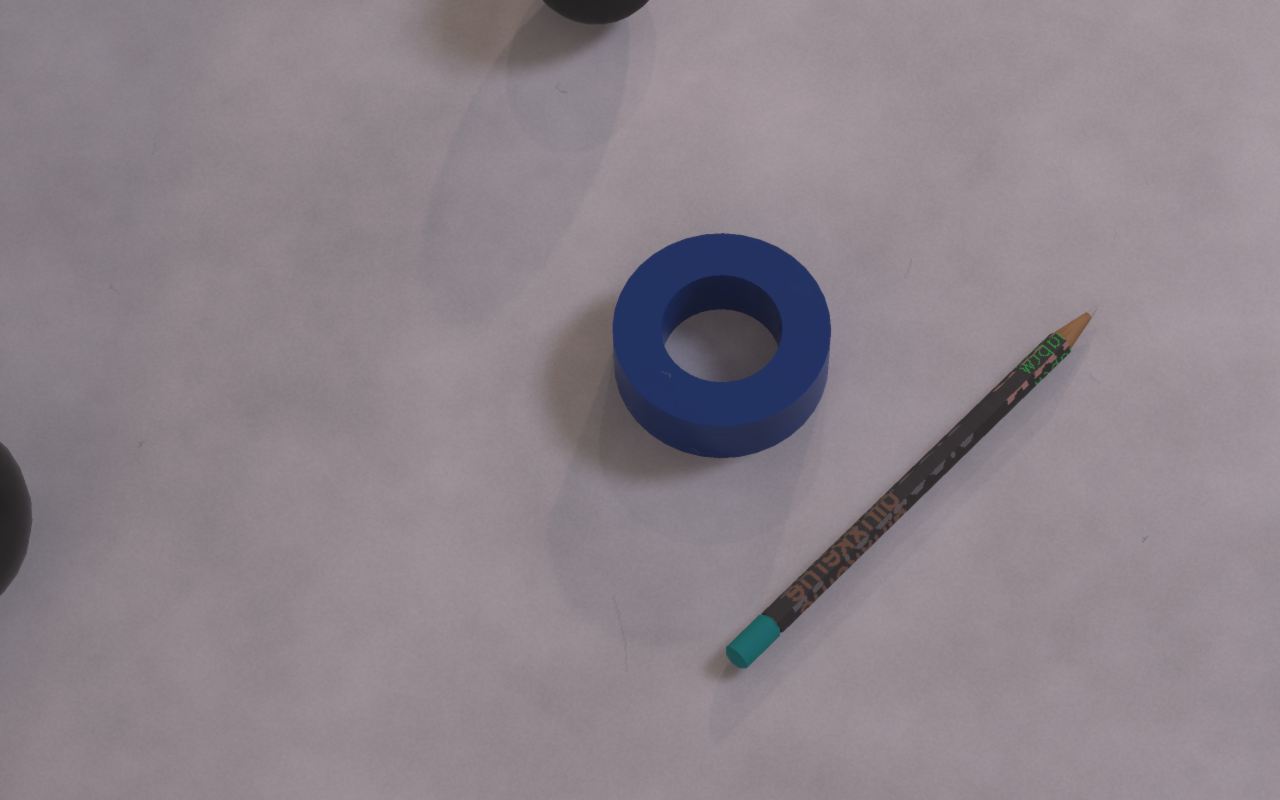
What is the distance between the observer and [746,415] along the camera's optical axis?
2.962ft

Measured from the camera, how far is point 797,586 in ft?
2.931

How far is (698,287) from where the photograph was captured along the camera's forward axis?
925 mm

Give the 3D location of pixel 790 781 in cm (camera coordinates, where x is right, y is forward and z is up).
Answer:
(3.8, 87.7, -9.6)

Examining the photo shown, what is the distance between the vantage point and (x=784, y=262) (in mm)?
923

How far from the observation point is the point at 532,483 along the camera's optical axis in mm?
916

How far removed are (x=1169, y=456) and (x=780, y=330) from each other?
0.108 metres

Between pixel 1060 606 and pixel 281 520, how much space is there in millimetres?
204

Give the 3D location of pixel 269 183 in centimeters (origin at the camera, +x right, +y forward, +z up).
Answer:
(-10.2, 95.9, 6.0)

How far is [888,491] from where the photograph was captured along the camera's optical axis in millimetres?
908

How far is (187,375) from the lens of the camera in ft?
3.058

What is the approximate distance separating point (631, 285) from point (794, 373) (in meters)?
0.050

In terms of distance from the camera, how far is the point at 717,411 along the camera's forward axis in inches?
35.57

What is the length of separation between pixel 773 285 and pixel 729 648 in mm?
100

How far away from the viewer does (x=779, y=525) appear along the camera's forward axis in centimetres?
90.9

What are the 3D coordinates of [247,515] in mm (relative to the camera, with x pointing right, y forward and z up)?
(-103, 913, -30)

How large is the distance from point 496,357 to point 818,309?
3.47 inches

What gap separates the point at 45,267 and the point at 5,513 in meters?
0.102
